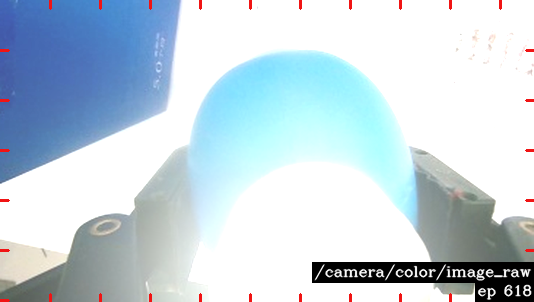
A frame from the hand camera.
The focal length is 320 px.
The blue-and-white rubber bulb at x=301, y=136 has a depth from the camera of 0.07 meters.
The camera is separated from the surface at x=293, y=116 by 0.08 meters.
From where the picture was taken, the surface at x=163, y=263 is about 0.08 meters away.
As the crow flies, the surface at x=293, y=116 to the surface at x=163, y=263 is 0.05 meters.
